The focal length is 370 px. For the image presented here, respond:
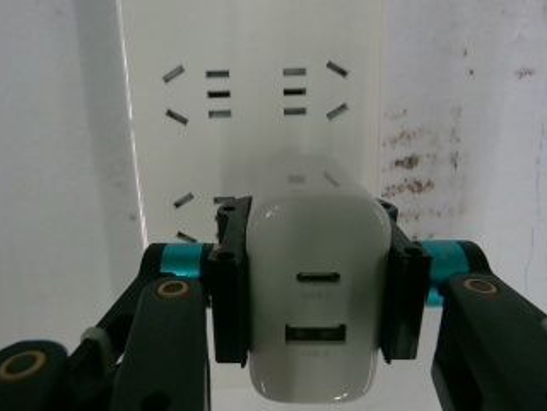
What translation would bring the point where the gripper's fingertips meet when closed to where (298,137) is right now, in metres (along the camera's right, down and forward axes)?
(0.002, -0.029, 0.014)

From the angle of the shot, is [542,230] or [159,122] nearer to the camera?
[159,122]

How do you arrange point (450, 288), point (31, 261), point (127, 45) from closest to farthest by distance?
point (450, 288), point (127, 45), point (31, 261)

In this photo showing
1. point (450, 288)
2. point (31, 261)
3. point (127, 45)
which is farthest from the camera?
point (31, 261)

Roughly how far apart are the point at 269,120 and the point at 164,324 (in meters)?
0.082

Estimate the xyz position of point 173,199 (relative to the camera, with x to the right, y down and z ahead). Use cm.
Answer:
(-3.5, -0.2, 12.8)

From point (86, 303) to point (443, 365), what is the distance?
0.149 metres

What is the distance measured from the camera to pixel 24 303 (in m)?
0.162

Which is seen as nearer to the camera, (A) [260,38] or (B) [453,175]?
(A) [260,38]

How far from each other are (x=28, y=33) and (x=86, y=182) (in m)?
0.060

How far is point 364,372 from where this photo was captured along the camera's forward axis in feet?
0.283

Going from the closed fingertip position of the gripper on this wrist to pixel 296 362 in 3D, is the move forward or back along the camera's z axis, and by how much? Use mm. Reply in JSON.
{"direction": "back", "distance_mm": 28}

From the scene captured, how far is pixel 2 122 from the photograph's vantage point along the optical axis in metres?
0.145

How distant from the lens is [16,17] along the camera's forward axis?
137mm

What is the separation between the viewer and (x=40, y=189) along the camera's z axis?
152 millimetres

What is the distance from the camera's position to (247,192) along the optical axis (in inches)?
5.09

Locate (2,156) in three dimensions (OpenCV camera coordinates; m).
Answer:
(-0.111, -0.020, 0.148)

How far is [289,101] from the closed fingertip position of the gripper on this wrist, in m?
0.042

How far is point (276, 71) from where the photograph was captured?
122 millimetres

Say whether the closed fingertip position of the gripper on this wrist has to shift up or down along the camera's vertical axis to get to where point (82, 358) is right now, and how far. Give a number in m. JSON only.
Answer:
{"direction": "down", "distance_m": 0.019}

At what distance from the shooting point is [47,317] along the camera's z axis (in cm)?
16.4

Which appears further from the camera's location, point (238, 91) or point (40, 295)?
point (40, 295)

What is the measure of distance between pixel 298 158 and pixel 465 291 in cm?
7.2

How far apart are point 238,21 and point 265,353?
0.098 meters

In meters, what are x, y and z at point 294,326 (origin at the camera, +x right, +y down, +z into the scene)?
(0.005, 0.026, 0.082)

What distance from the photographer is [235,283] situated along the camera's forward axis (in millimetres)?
76

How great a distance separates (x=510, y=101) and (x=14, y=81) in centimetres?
20.2
